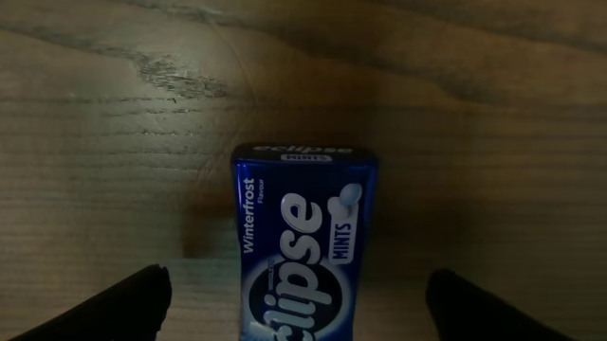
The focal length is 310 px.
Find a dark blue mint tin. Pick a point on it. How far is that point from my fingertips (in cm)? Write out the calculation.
Where the fingertips would meet: pixel (302, 268), depth ~ 9.9 cm
Dark blue mint tin: pixel (304, 185), depth ~ 8.2 cm
Forward = object depth - fingertip depth = 8.2 - 9.9 = -1.7 cm
Right of the fingertips ~ 0.0 cm
Down from the fingertips ~ -2.7 cm
Distance = sqrt(forward**2 + right**2 + down**2) = sqrt((-1.7)**2 + 0.0**2 + (-2.7)**2) = 3.2 cm
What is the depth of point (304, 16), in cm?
9.3
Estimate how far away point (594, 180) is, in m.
0.111
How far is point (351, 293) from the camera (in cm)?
9.2
